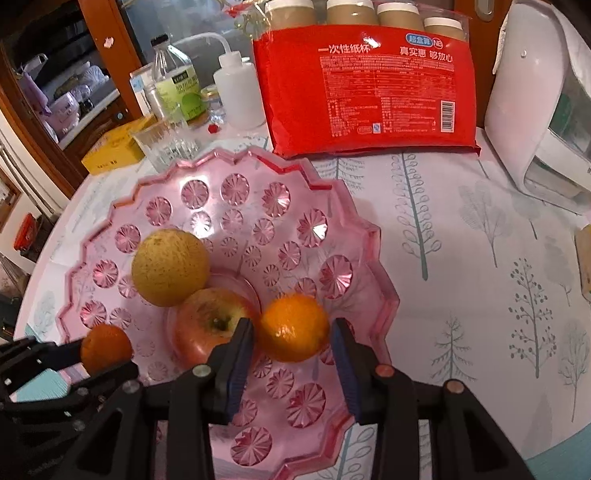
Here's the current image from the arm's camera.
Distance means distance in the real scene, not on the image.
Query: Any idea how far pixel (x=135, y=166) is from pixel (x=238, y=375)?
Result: 43.2 cm
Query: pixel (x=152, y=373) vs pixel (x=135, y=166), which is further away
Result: pixel (x=135, y=166)
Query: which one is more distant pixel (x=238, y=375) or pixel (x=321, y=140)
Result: pixel (x=321, y=140)
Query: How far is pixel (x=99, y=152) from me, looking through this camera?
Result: 35.0 cm
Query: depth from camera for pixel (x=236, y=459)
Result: 9.4 cm
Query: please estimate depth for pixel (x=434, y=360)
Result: 15.3 cm
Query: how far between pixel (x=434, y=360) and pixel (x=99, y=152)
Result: 60.6 cm
